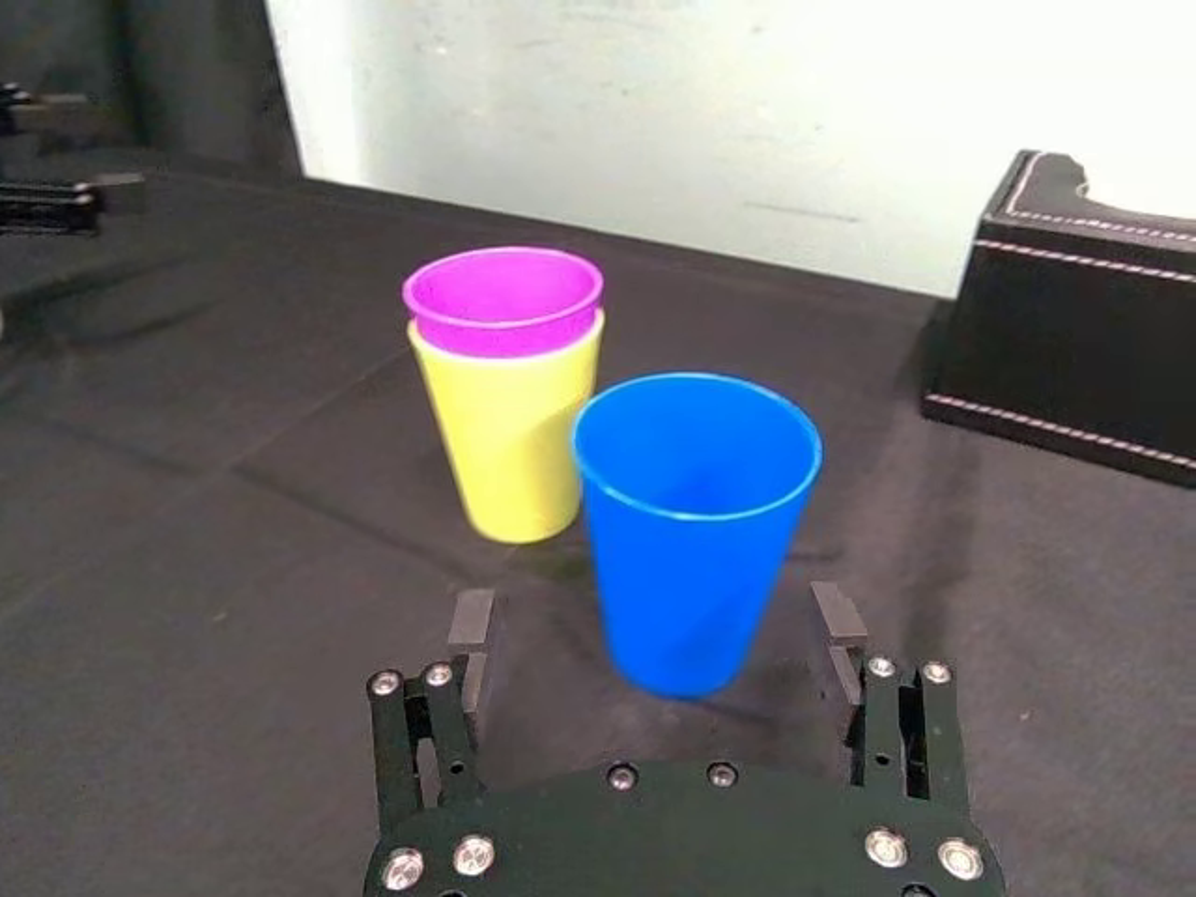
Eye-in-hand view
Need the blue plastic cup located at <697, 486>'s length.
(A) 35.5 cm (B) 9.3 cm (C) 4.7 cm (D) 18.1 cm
B
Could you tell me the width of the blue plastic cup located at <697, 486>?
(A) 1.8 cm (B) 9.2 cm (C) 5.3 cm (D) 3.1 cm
C
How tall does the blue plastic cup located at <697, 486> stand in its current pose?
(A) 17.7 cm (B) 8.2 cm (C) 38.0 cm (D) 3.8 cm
B
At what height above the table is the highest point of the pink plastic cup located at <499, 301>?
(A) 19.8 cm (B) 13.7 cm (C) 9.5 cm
C
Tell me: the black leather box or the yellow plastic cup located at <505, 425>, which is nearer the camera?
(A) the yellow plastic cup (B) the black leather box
A
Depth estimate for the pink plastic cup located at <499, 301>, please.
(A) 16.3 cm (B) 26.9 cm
B
